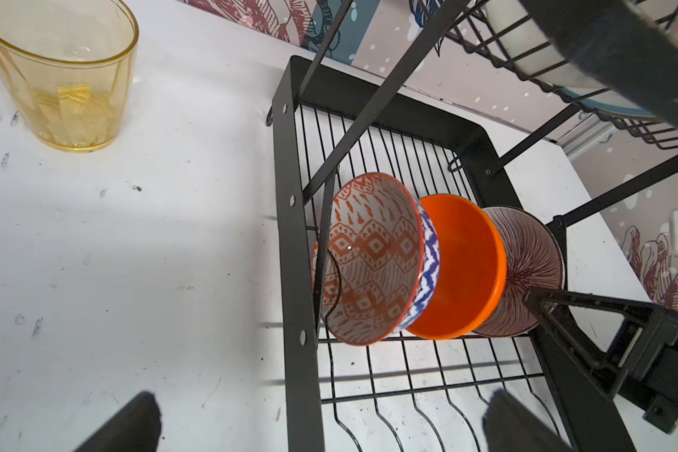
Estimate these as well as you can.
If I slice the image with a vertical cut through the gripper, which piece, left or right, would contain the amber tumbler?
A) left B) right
A
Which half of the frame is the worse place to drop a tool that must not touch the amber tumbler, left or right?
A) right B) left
B
